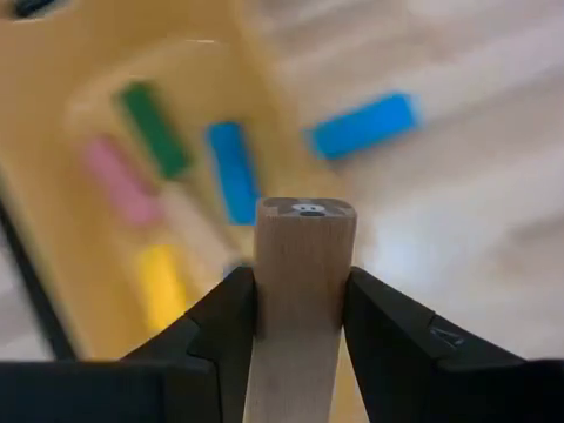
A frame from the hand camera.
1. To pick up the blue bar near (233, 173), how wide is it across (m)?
0.027 m.
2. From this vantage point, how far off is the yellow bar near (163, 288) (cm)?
29.9 cm.
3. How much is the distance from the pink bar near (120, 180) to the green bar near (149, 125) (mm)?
49 mm.
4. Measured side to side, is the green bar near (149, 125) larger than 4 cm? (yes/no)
No.
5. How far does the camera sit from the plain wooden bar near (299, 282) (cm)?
9.5 cm.
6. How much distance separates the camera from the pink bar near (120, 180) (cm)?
29.8 cm.
